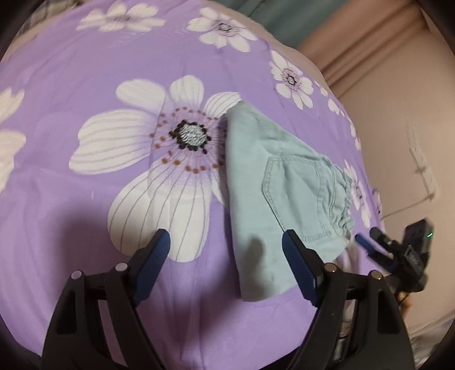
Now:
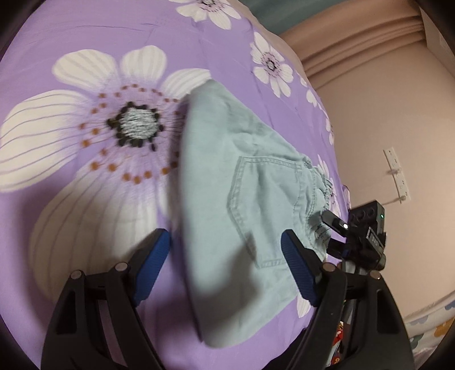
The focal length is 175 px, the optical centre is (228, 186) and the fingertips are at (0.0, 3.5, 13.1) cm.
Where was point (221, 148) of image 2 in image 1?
[254, 151]
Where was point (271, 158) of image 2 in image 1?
[294, 158]
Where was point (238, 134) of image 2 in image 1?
[267, 140]
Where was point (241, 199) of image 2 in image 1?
[271, 186]
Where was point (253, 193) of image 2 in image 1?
[281, 183]
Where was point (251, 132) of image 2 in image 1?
[277, 138]
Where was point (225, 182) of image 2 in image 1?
[258, 173]
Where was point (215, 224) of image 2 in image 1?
[253, 201]
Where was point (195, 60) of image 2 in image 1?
[225, 84]
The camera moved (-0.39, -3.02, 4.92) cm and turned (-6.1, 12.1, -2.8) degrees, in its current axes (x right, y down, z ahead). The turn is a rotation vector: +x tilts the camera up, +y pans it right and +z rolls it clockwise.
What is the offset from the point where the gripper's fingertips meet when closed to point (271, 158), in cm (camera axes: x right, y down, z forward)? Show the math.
Match in image 1: (294, 158)
Lens distortion: too large to triangulate
Depth by eye: about 17.3 cm
Right of the camera = (x - centre x) * depth / focal length = (271 - 228) * 17.3 / 175 = 4.3 cm
Down from the camera = (y - centre y) * depth / focal length = (158 - 186) * 17.3 / 175 = -2.8 cm
From the fingertips = (right, down, depth) - fingertips = (4.3, -2.8, 17.3) - (0.0, 3.5, 13.1) = (4.3, -6.3, 4.2) cm
Between the fingers? no
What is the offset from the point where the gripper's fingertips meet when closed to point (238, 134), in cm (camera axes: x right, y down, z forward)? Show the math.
Match in image 1: (267, 140)
Lens distortion: too large to triangulate
Depth by eye: about 15.7 cm
Right of the camera = (x - centre x) * depth / focal length = (238 - 228) * 15.7 / 175 = 0.9 cm
Down from the camera = (y - centre y) * depth / focal length = (134 - 186) * 15.7 / 175 = -4.7 cm
From the fingertips = (right, down, depth) - fingertips = (0.9, -4.7, 15.7) - (0.0, 3.5, 13.1) = (0.9, -8.2, 2.6) cm
Between the fingers? no
